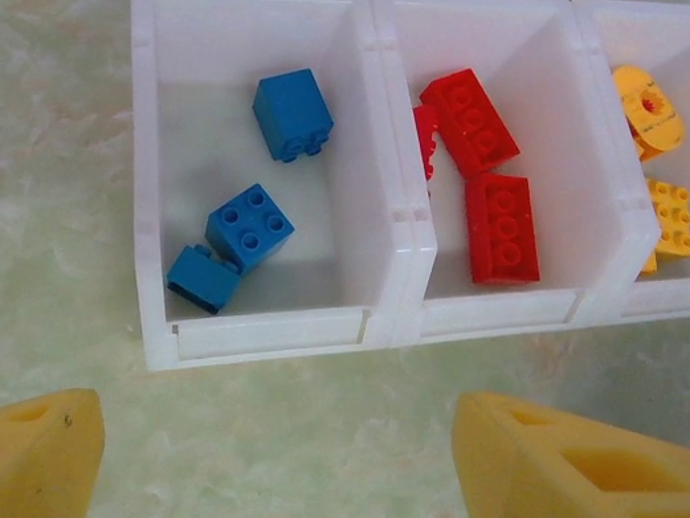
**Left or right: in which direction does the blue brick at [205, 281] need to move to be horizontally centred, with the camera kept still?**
right

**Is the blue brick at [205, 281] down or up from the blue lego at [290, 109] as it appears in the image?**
down

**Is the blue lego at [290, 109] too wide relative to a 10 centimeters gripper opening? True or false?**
false

